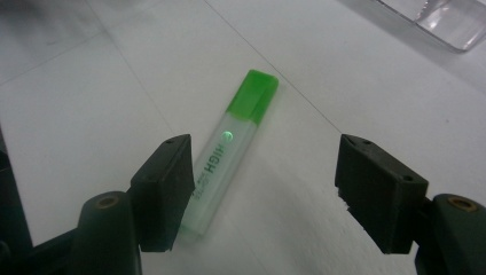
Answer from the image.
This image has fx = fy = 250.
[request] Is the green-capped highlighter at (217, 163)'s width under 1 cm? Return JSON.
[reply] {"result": false}
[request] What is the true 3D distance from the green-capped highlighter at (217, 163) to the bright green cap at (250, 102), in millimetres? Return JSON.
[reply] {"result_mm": 46}
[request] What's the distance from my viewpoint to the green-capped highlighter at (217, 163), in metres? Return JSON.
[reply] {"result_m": 0.150}
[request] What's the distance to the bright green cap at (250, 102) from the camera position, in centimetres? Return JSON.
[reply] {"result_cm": 16.5}
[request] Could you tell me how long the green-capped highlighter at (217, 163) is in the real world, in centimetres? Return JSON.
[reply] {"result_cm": 11.5}
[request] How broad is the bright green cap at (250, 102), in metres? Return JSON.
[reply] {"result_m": 0.022}
